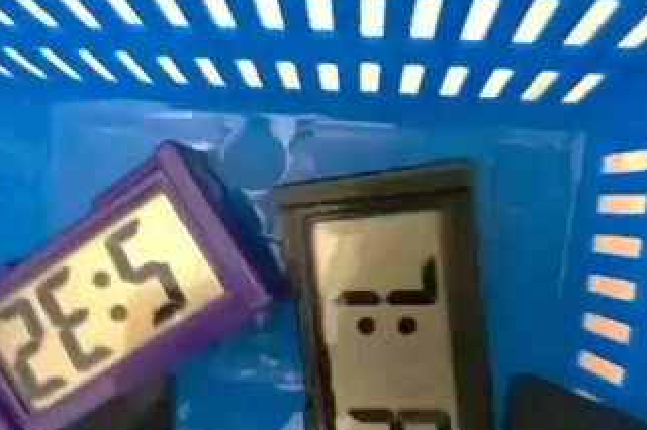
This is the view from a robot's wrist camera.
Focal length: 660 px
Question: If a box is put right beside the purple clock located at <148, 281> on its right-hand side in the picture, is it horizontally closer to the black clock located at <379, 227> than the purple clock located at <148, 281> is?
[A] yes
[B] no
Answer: A

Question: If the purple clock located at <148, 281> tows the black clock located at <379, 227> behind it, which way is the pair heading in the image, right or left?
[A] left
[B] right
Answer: A

